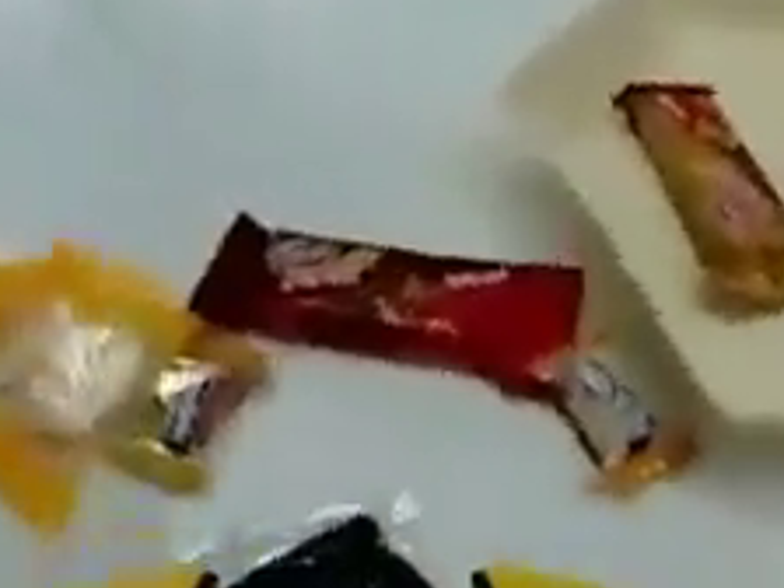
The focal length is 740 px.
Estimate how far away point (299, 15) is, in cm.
30.7
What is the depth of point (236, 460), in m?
0.167
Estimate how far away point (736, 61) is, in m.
0.233
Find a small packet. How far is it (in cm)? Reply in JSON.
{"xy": [747, 246], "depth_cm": 16.6}
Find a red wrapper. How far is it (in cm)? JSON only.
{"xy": [498, 323], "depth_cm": 17.2}
